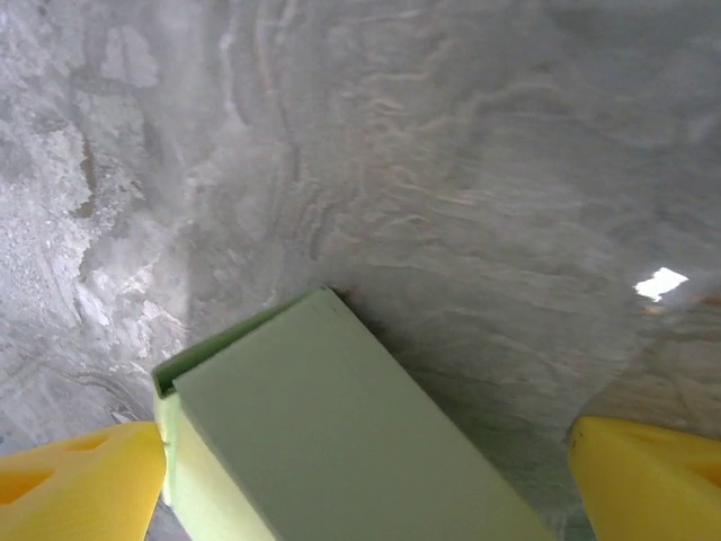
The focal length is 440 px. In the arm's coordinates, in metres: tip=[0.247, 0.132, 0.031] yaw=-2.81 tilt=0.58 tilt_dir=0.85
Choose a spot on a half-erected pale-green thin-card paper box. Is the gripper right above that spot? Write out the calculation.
Half-erected pale-green thin-card paper box: pixel (301, 436)
Spot straight below the gripper: (407, 368)
Error right in the image ~ -0.006 m
Error up in the image ~ 0.017 m (measured in the arm's xy plane; from this camera angle, the point appears below the landing spot)
Image right, in the arm's axes = (cos(yaw), sin(yaw)) = (cos(-2.81), sin(-2.81)) = (-0.946, -0.326)
Image up, in the arm's axes = (-sin(yaw), cos(yaw)) = (0.326, -0.946)
Move = error right * image right + error up * image up = -0.006 * (-0.946, -0.326) + 0.017 * (0.326, -0.946) = (0.011, -0.014) m
Goal = tip + move = (0.247, 0.132) + (0.011, -0.014) = (0.258, 0.118) m
Distance to move = sqrt(0.011**2 + (-0.014)**2) = 0.018 m
Lined up (within 0.02 m)? 0.018 < 0.02, so yes
